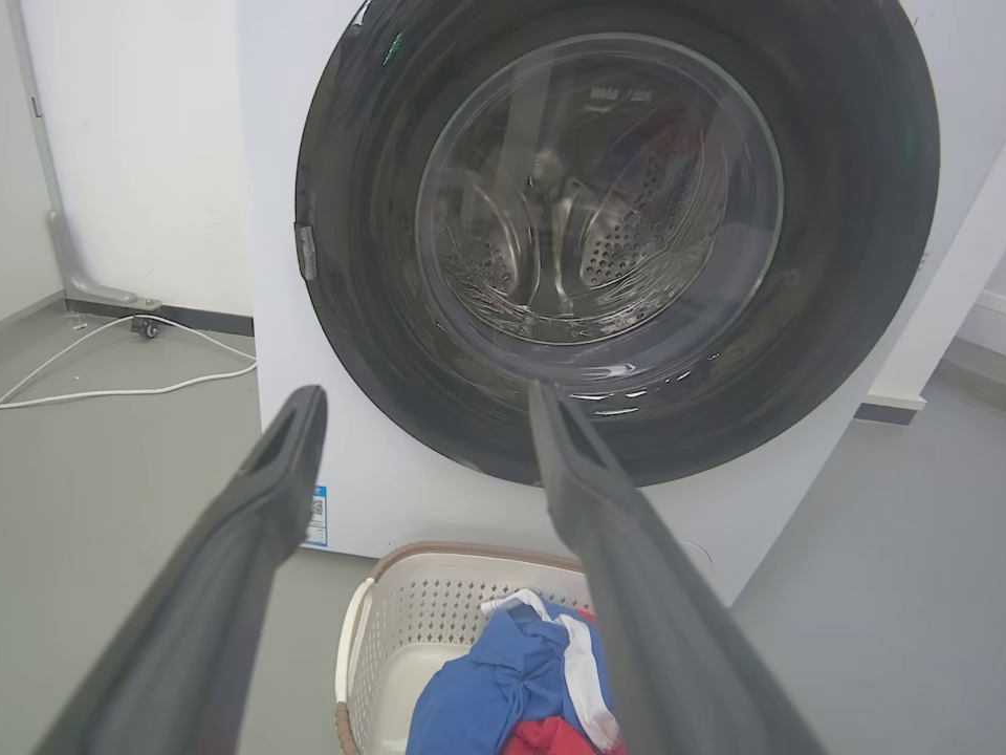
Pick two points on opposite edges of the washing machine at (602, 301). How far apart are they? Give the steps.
Physical size: about 55.9 cm
Edge pixels: (255, 301), (903, 301)
Size in pixels = 903 - 255 = 648 px
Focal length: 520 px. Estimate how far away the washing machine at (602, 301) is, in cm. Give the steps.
Depth = focal length * physical size / size in pixels = 520 * 55.9 / 648 = 44.9 cm
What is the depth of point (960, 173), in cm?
38.8
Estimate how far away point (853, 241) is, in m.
0.39
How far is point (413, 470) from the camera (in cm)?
59.0
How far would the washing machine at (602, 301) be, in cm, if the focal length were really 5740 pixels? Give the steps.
Depth = focal length * physical size / size in pixels = 5740 * 55.9 / 648 = 495.2 cm
